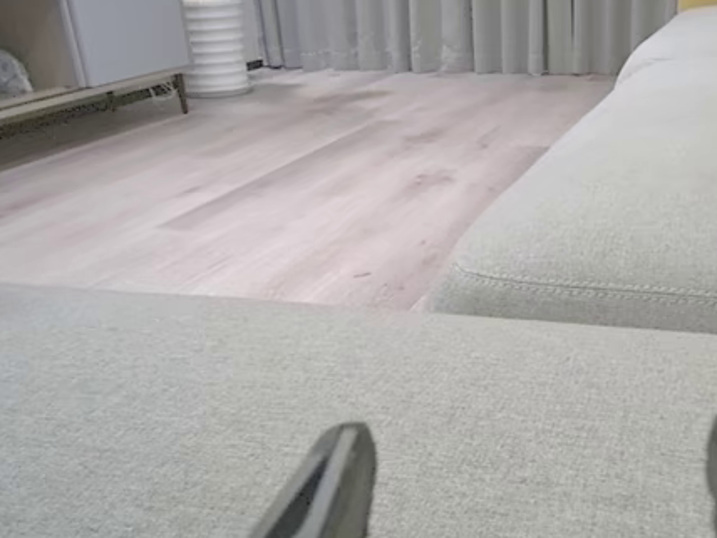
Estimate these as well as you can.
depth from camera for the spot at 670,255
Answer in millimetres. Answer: Around 588 millimetres.
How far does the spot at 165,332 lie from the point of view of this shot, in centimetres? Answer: Close to 47.0 centimetres.
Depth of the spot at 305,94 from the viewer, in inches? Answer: 138.1 inches.
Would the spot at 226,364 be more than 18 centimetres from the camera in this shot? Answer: Yes
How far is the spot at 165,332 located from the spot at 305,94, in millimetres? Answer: Around 3123 millimetres, point to point.
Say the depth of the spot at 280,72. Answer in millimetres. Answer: 4192 millimetres, roughly.
